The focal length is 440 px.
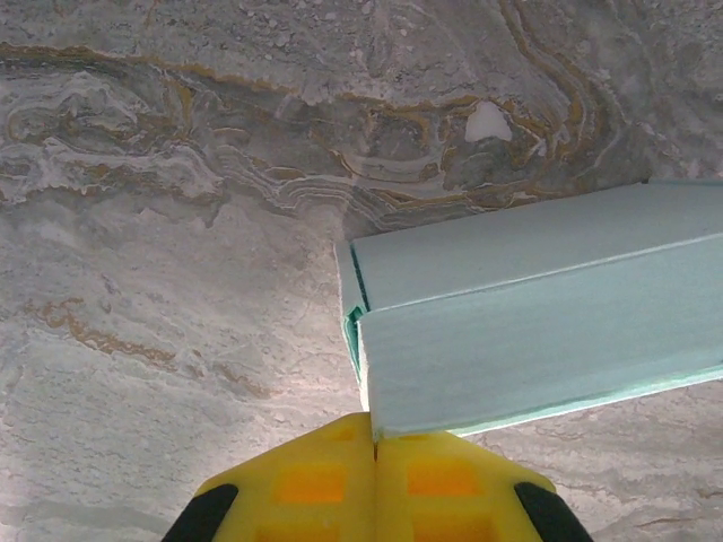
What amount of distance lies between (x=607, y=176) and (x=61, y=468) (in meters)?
0.31

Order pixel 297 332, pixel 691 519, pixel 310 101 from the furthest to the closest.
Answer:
pixel 691 519 → pixel 297 332 → pixel 310 101

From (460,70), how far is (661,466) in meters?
0.24

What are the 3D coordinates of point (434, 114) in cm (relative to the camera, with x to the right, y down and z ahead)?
(3.0, -7.0, 19.8)

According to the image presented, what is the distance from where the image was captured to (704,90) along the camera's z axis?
204mm

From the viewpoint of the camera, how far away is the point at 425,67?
0.635ft

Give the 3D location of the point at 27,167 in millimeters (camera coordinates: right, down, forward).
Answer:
(-148, -45, 192)

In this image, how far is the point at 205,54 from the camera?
187 millimetres

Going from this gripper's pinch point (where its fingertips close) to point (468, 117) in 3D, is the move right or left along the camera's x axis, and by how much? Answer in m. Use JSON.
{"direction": "right", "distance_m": 0.044}

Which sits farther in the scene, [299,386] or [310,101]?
[299,386]

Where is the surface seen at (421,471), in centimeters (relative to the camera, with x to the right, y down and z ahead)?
(0.9, 3.2, 7.0)

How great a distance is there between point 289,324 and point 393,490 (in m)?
0.16

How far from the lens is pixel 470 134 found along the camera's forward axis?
0.20 meters

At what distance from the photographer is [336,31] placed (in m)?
0.19

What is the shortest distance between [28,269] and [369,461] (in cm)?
20.6

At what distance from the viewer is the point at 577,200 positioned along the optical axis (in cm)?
20.4

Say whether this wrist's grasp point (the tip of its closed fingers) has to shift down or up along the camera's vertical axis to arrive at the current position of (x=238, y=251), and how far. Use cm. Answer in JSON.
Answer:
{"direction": "up", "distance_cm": 4.5}

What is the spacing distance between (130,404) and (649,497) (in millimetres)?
289

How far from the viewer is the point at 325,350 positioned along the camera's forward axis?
0.22 m

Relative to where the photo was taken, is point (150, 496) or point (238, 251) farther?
point (150, 496)

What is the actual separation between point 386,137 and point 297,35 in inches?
2.24

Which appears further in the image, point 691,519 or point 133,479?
point 691,519

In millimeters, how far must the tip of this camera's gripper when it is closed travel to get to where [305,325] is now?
127

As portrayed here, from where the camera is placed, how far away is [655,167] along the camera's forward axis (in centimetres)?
21.0

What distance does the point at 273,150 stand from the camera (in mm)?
197

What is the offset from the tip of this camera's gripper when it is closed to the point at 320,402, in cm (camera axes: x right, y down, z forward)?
(-2.5, 3.2, 13.3)

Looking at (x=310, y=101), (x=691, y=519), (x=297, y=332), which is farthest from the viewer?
(x=691, y=519)
